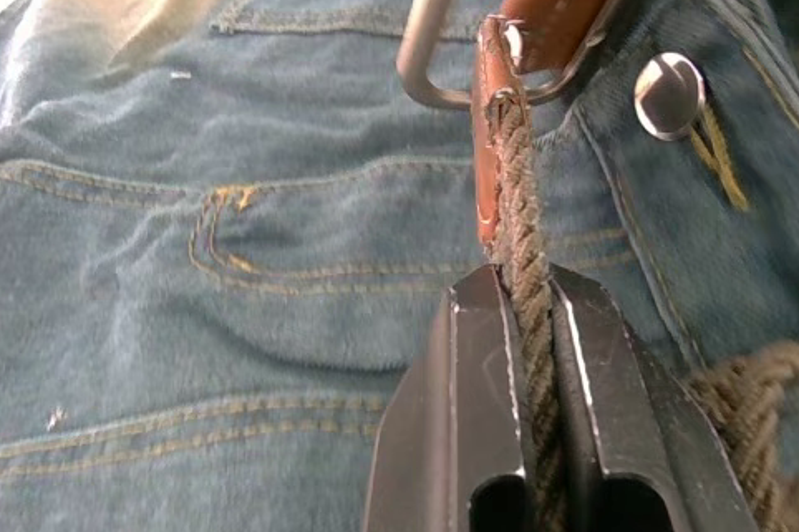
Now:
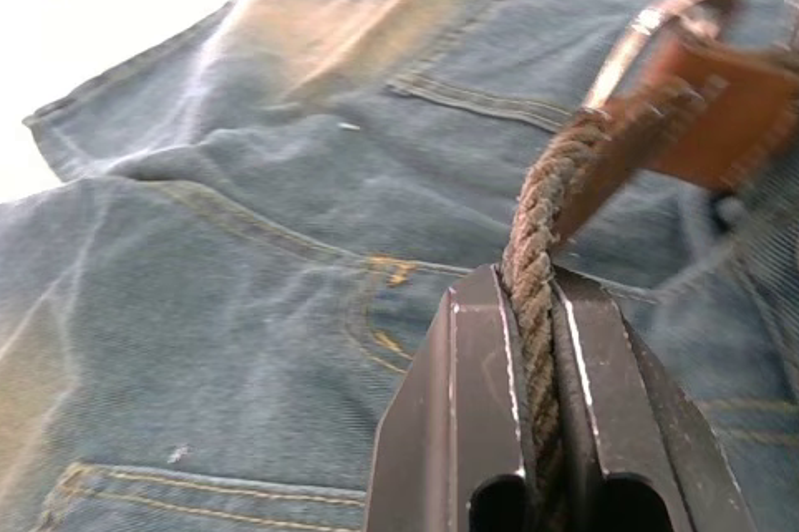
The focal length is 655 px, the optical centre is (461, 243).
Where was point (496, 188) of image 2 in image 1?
[330, 98]
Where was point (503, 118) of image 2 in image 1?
[327, 32]
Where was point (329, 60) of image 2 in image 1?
[149, 16]
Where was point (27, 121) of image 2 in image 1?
out of view
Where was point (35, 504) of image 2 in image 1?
out of view
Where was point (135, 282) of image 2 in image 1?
out of view
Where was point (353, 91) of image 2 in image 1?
[179, 41]
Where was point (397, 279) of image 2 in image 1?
[241, 204]
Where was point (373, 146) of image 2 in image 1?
[207, 89]
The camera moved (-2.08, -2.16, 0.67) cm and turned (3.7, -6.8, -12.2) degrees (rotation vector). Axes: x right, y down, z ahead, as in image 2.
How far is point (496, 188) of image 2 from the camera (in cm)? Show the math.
Match in image 1: (330, 98)
Lens distortion: small
Corrected for the turn = (330, 98) rotated by (-3.7, 6.8, 12.2) degrees = (438, 128)
Shift in y = 128 − 188 = -60 px
Pixels from centre = 128 − 243 = -115 px
Depth = (focal length × move down − pixels from centre × move ahead) / shift = (655 × (-2.16) − (-115) × 0.67) / (-60) = (-1414.8 − (-77.05)) / (-60) = -1337.75 / (-60) = 22.3 cm
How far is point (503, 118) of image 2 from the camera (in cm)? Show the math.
Match in image 1: (327, 32)
Lens distortion: small
Corrected for the turn = (327, 32) rotated by (-3.7, 6.8, 12.2) degrees = (449, 65)
Shift in x = 449 − 503 = -54 px
Pixels from centre = 449 − 461 = -12 px
Depth = (focal length × move right − pixels from centre × move ahead) / shift = (655 × (-2.08) − (-12) × 0.67) / (-54) = (-1362.4 − (-8.04)) / (-54) = -1354.36 / (-54) = 25.1 cm
